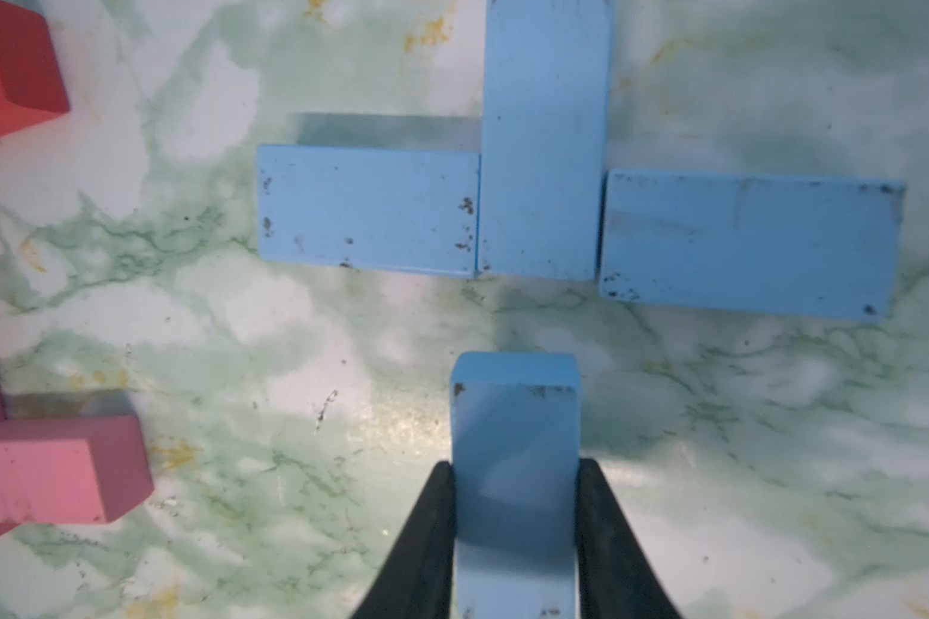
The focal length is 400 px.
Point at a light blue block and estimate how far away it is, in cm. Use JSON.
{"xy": [352, 207], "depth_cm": 10.4}
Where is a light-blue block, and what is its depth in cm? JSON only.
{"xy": [767, 244], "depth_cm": 8.9}
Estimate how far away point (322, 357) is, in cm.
12.7
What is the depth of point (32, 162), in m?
0.136
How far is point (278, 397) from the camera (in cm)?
13.1
